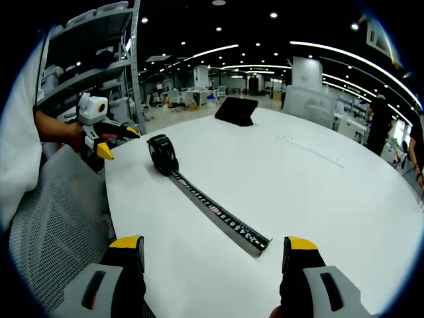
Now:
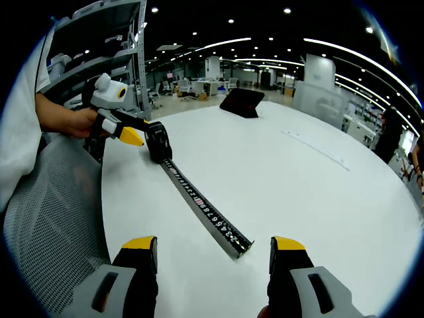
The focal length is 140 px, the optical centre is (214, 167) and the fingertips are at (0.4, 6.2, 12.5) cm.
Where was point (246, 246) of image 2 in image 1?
[265, 244]
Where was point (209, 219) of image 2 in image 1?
[227, 224]
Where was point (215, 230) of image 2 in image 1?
[235, 233]
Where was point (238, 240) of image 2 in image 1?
[257, 239]
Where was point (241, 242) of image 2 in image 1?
[260, 241]
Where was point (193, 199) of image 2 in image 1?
[208, 208]
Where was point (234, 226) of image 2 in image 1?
[251, 228]
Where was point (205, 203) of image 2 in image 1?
[220, 210]
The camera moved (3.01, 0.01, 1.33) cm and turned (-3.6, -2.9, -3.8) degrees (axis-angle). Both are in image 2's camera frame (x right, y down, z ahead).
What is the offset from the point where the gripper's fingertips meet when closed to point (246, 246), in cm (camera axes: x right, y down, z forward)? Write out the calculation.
Same point in image 1: (265, 244)
Lens distortion: too large to triangulate
Depth ~ 15.1 cm
Right of the camera ~ 3.9 cm
Down from the camera ~ 9.7 cm
Offset = (right, down, depth) - fingertips = (3.9, 9.7, 15.1) - (0.4, 6.2, 12.5) = (3.5, 3.5, 2.6) cm
Between the fingers? no
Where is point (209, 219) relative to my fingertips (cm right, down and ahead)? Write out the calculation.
Same point in image 1: (227, 224)
Lens distortion: small
With the camera's turn undone = (227, 224) rotated by (3.6, 2.9, 3.8) degrees = (230, 215)
Disparity in x = 230 - 209 = 21 px
Pixels from centre = 230 - 214 = 16 px
Depth = (focal length * move right - pixels from centre * move ahead) / disparity = (140 * 3.01 - 16 * 1.33) / 21 = (421.4 - 21.28) / 21 = 400.12 / 21 = 19.1 cm
Right of the camera ~ -0.6 cm
Down from the camera ~ 7.3 cm
Offset = (right, down, depth) - fingertips = (-0.6, 7.3, 19.1) - (0.4, 6.2, 12.5) = (-1.0, 1.1, 6.6) cm
Between the fingers? no
